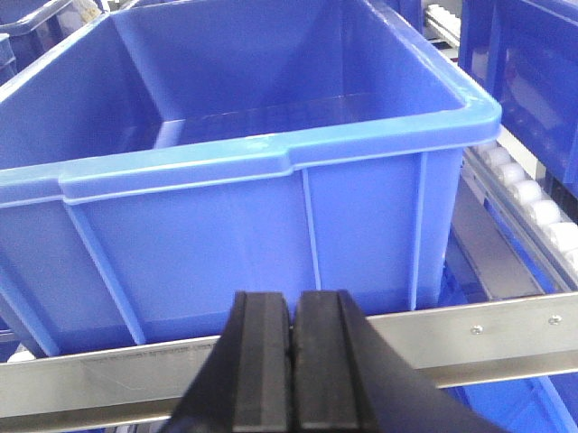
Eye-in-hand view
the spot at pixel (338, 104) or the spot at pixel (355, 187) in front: The spot at pixel (355, 187)
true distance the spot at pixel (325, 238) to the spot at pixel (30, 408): 257 mm
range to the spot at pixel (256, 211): 267 mm
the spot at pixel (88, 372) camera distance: 327 mm
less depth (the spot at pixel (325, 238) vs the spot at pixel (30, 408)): The spot at pixel (325, 238)
